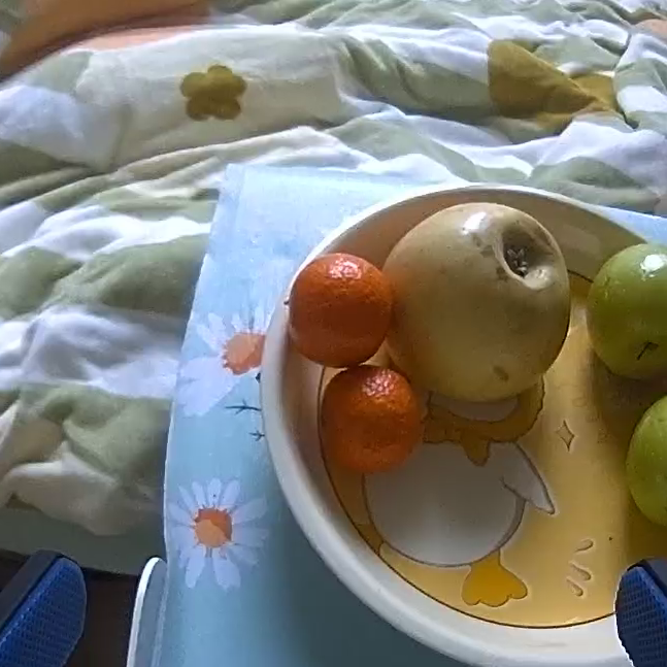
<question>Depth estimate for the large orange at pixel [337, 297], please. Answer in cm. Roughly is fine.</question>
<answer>20</answer>
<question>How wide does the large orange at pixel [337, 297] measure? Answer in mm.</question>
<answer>33</answer>
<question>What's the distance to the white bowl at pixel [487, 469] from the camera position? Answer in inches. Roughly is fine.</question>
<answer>9</answer>
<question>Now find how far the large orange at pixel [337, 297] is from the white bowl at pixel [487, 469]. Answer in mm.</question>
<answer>85</answer>
